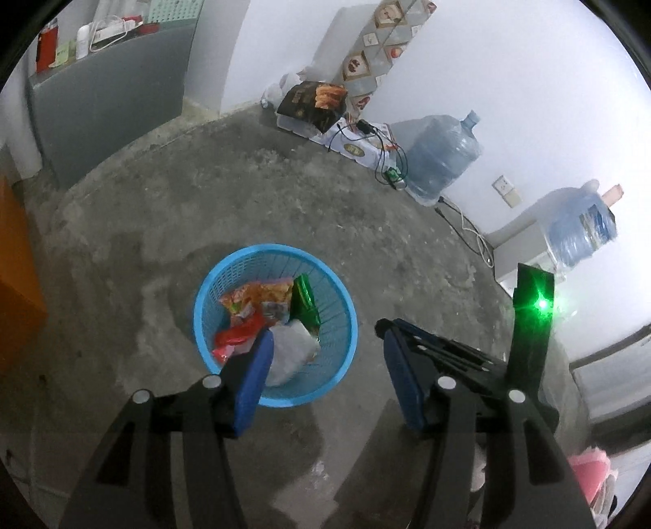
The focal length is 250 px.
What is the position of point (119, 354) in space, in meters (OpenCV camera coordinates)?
(-0.443, 0.172, 0.382)

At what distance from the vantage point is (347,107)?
0.910m

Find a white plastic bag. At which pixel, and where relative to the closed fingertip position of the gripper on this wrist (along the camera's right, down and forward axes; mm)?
(293, 354), offset (-51, 95, 259)

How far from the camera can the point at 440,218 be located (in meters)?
1.082

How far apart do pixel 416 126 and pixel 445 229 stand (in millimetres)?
517

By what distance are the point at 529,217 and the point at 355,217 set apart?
3.372 ft

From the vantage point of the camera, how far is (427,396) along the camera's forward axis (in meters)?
0.072

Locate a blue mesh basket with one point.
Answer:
[350,322]

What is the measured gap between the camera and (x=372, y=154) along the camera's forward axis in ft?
3.095

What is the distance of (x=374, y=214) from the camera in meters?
0.880

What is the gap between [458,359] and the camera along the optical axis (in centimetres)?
15.8

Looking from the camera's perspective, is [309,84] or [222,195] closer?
[222,195]

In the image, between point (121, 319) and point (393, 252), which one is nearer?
point (121, 319)

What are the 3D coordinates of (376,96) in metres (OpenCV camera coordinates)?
(0.239, -0.840, 0.945)

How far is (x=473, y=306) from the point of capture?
921 millimetres

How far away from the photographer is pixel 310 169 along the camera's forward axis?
2.795 feet

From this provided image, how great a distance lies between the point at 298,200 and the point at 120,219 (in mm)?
546

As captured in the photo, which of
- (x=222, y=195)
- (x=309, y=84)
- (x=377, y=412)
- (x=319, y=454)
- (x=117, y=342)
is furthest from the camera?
(x=309, y=84)

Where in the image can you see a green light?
[542, 304]

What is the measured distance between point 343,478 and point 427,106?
4.594 ft
